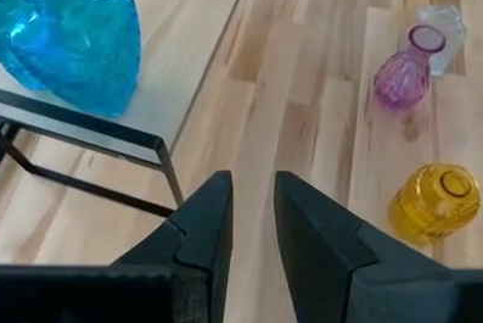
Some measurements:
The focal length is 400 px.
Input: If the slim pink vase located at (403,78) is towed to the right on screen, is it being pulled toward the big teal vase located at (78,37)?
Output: no
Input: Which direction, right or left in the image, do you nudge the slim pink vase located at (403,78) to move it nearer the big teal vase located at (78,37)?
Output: left
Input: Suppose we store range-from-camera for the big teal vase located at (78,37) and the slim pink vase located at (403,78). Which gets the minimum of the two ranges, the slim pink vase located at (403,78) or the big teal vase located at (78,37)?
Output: the big teal vase
